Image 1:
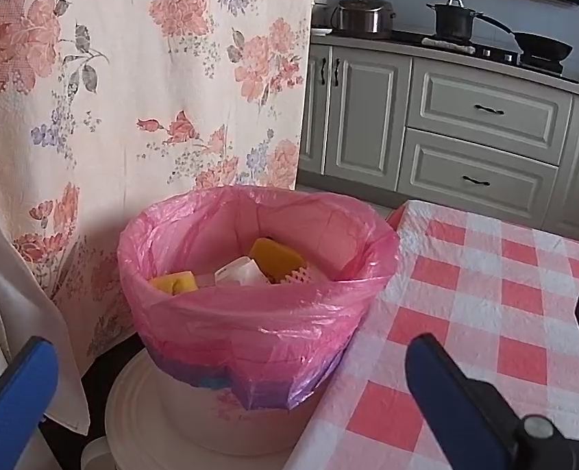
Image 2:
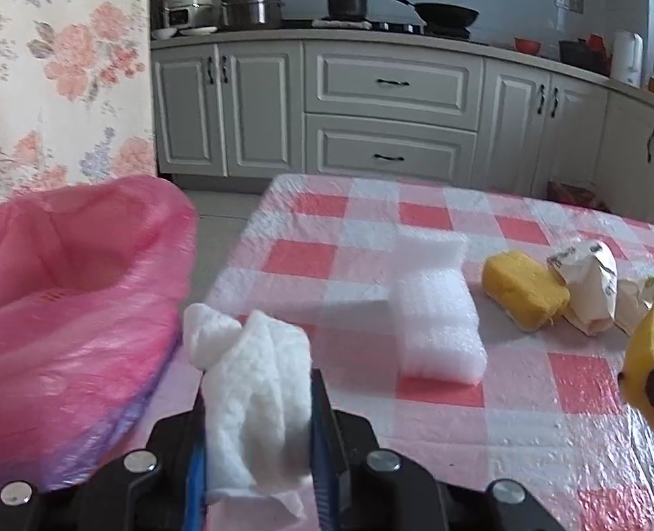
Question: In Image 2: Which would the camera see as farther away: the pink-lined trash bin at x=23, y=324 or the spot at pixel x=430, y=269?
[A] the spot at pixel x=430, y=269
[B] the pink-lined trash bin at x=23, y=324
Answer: A

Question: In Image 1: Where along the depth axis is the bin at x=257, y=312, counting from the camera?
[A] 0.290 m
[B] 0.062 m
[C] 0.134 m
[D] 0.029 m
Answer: A

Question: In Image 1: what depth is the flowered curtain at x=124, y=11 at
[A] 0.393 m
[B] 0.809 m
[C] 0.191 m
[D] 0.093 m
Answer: A

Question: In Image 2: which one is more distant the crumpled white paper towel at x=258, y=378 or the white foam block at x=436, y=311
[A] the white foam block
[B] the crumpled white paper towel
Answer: A

